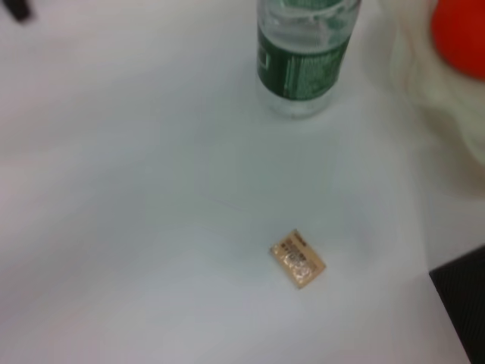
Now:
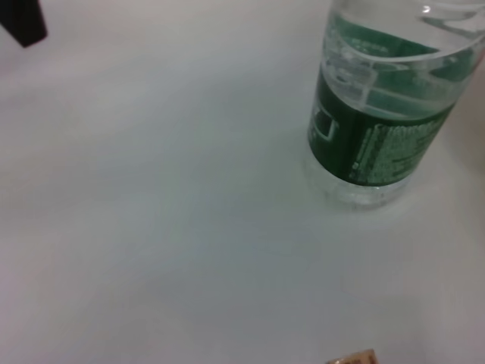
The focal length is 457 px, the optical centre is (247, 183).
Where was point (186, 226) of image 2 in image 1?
[171, 134]
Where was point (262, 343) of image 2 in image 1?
[226, 210]
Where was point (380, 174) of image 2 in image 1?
[303, 92]
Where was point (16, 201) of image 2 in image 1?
[46, 119]
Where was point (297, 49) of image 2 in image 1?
out of view
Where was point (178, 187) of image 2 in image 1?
[164, 106]
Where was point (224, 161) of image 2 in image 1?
[198, 86]
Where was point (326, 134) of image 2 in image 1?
[264, 64]
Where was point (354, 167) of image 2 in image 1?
[285, 87]
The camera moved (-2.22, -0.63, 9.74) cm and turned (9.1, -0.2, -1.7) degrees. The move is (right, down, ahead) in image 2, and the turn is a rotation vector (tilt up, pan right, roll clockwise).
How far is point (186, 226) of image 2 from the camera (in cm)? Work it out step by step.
Same point in image 1: (171, 134)
Lens distortion: small
Corrected for the turn = (171, 134) rotated by (-9.1, 0.2, 1.7) degrees = (173, 205)
Shift in y = 205 - 226 = -21 px
Pixels from centre = 205 - 183 = 22 px
Depth = (focal length * move down - pixels from centre * move ahead) / shift = (457 * (-0.63) - 22 * 9.74) / (-21) = (-287.91 - 214.28) / (-21) = -502.19 / (-21) = 23.9 cm
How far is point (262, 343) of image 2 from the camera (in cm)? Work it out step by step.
Same point in image 1: (226, 210)
Lens distortion: small
Corrected for the turn = (226, 210) rotated by (-9.1, 0.2, 1.7) degrees = (225, 284)
Shift in y = 284 - 343 = -59 px
Pixels from centre = 284 - 183 = 101 px
Depth = (focal length * move down - pixels from centre * move ahead) / shift = (457 * (-0.63) - 101 * 9.74) / (-59) = (-287.91 - 983.74) / (-59) = -1271.65 / (-59) = 21.6 cm
